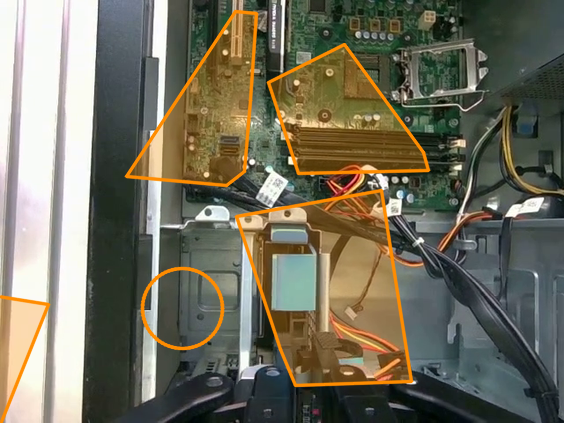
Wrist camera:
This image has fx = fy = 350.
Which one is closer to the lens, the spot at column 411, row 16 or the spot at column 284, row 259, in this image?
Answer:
the spot at column 284, row 259
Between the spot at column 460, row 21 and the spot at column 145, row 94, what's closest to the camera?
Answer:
the spot at column 145, row 94
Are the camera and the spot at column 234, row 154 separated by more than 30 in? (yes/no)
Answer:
no
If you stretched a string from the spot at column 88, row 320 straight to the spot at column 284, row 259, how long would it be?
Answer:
3.3 in
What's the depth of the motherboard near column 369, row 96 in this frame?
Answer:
12.2 in
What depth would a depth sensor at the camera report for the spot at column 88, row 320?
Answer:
5.5 in
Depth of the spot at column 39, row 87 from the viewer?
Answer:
12.2 in
